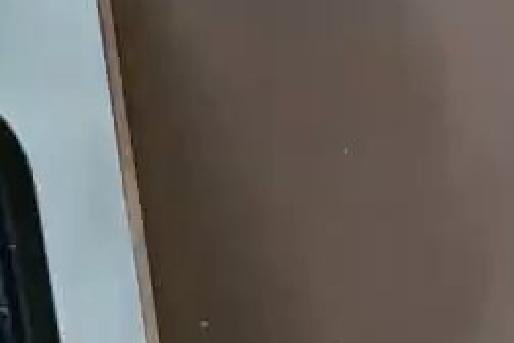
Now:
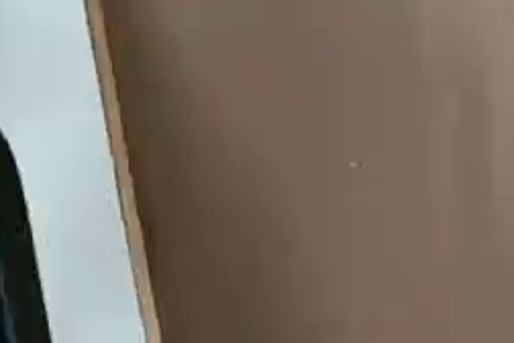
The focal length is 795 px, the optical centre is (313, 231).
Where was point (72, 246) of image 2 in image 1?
[81, 222]
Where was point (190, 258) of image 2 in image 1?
[184, 234]
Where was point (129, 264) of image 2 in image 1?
[128, 239]
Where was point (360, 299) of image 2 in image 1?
[343, 279]
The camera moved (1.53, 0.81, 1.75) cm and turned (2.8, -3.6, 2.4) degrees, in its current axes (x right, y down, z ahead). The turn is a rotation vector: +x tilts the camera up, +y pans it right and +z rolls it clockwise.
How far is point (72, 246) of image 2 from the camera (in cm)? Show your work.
Same point in image 1: (81, 222)
Lens distortion: small
With the camera's turn undone = (81, 222) rotated by (-2.8, 3.6, -2.4) degrees = (135, 269)
Parallax in x = 135 - 72 = 63 px
Pixels from centre = 135 - 313 = -178 px
Depth = (focal length * move right - pixels from centre * move ahead) / parallax = (795 * 1.53 - (-178) * 1.75) / 63 = (1216.35 - (-311.5)) / 63 = 1527.85 / 63 = 24.3 cm
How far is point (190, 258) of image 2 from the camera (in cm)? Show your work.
Same point in image 1: (184, 234)
Lens distortion: small
With the camera's turn undone = (184, 234) rotated by (-2.8, 3.6, -2.4) degrees = (236, 277)
Parallax in x = 236 - 190 = 46 px
Pixels from centre = 236 - 313 = -77 px
Depth = (focal length * move right - pixels from centre * move ahead) / parallax = (795 * 1.53 - (-77) * 1.75) / 46 = (1216.35 - (-134.75)) / 46 = 1351.1 / 46 = 29.4 cm
